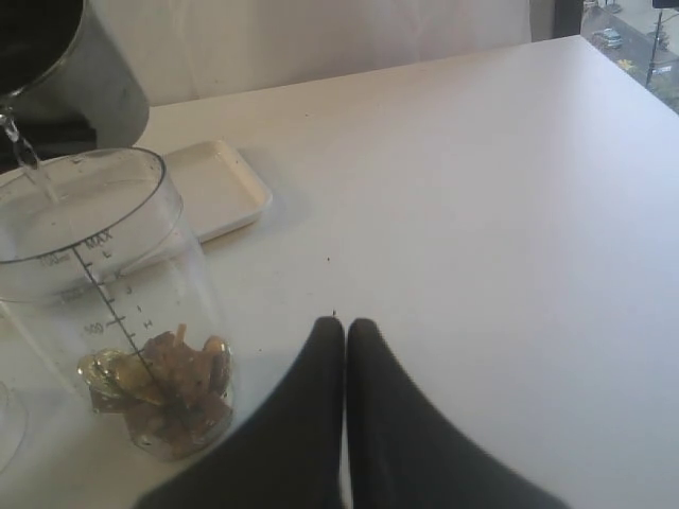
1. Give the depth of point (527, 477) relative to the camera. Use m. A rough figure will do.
0.25
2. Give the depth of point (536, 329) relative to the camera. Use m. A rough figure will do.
0.32
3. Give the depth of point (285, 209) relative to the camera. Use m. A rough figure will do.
0.48
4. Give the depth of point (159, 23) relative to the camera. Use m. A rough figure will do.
0.67
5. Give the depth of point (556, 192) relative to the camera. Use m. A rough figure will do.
0.43
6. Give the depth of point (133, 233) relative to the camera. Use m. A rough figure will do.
0.20
